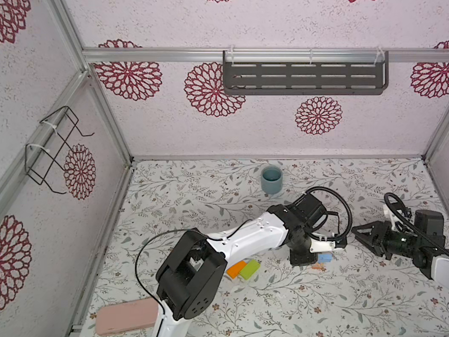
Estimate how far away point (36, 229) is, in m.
0.790
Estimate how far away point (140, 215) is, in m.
1.068
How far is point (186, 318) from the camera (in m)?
0.526
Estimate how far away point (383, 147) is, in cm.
126.0
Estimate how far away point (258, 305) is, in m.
0.877
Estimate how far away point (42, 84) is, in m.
0.808
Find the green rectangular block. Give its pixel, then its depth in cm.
(251, 267), 95.3 cm
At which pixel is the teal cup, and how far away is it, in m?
(272, 180), 1.092 m
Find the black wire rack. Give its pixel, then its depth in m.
(42, 158), 0.763 m
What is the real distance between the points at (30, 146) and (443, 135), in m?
1.286
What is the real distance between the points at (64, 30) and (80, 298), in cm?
75.9
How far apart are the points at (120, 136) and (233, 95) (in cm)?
45.8
